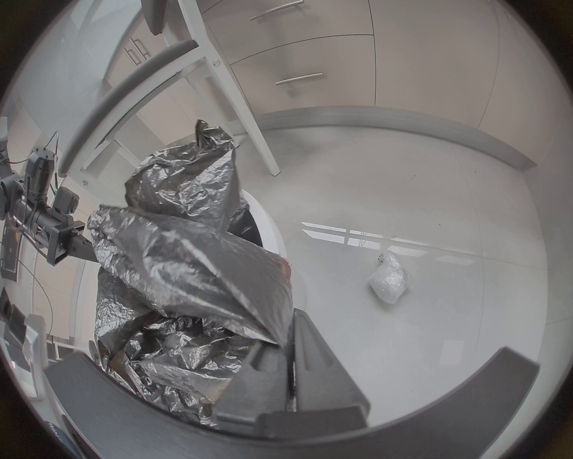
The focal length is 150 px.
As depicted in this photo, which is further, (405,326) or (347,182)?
(347,182)

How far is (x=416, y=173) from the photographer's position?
35.5 centimetres

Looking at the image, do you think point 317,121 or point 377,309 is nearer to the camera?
point 377,309

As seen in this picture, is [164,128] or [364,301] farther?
[164,128]

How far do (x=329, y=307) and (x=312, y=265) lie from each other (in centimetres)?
10.0

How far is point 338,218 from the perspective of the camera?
37.2 cm

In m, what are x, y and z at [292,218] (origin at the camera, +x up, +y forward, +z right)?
(0.030, 0.409, 0.016)

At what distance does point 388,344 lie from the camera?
0.219 m

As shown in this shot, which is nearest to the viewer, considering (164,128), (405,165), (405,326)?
(405,326)

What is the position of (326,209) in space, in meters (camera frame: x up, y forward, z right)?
(0.052, 0.391, 0.105)

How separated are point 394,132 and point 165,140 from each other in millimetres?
1299

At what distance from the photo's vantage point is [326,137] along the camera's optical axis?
1.697ft

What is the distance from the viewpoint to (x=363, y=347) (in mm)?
232

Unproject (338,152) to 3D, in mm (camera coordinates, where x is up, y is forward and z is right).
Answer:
(258, 468, 173)

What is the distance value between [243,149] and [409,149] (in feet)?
2.159

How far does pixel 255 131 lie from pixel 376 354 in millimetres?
568

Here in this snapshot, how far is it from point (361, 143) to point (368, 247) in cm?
36.9

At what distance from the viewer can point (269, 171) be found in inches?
20.28

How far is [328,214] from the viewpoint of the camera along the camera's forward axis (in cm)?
38.4

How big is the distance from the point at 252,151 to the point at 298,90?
0.302m

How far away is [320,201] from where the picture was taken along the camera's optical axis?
407 millimetres

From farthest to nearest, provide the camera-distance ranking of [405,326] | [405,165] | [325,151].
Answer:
[325,151] → [405,165] → [405,326]

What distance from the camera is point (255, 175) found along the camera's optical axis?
528mm
